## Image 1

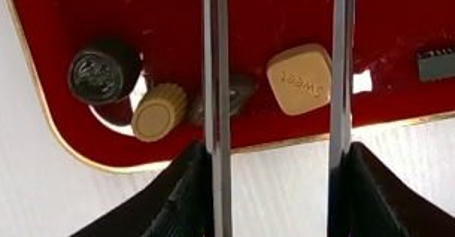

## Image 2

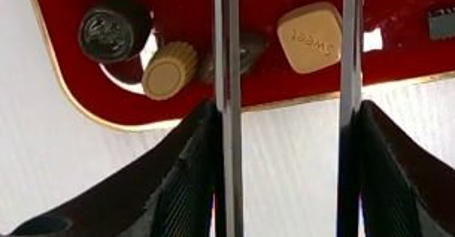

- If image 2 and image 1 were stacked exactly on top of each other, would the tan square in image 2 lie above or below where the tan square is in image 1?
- above
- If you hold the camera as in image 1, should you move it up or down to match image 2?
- down
